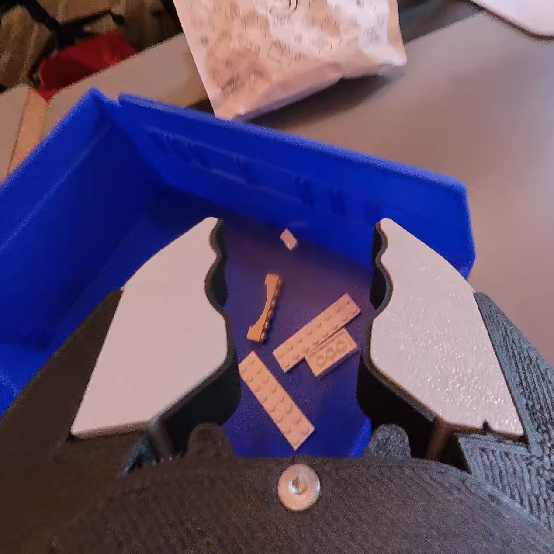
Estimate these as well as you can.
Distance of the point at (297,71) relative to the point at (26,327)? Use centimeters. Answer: approx 31.1 cm
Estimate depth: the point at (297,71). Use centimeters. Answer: About 29.4 cm.
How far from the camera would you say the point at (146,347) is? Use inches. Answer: I'd say 3.1 in.
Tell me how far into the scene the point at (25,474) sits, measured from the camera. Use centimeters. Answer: 6.0 cm.
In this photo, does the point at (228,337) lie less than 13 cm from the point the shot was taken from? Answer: yes
